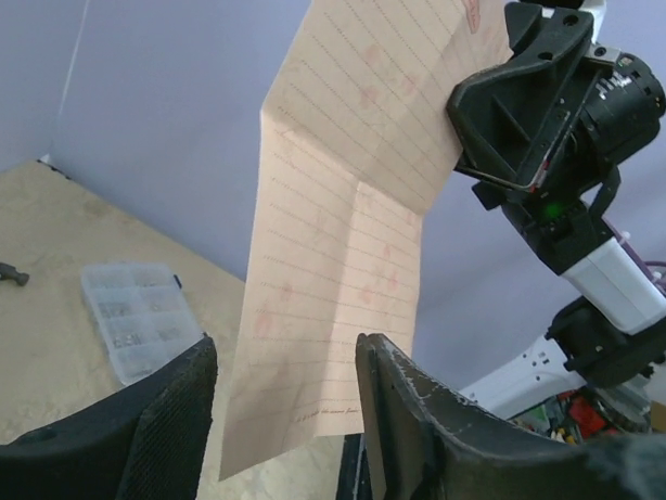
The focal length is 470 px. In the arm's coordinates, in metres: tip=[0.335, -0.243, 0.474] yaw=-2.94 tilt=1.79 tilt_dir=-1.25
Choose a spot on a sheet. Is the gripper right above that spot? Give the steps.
Sheet: pixel (361, 149)
Going straight down, the gripper lands at: (271, 373)
Gap right in the image ≈ 0.005 m
Gap up in the image ≈ 0.075 m
Image right, in the arm's axes = (cos(yaw), sin(yaw)) = (cos(-2.94), sin(-2.94)) = (-0.980, -0.200)
Image up, in the arm's axes = (-sin(yaw), cos(yaw)) = (0.200, -0.980)
Move = gap right × image right + gap up × image up = 0.005 × (-0.980, -0.200) + 0.075 × (0.200, -0.980) = (0.010, -0.074) m
New position = tip + move = (0.335, -0.243) + (0.010, -0.074) = (0.345, -0.317) m
Length of the move = √(0.010² + (-0.074)²) = 0.075 m
Lined up (within 0.02 m)? 0.075 ≥ 0.02, so no
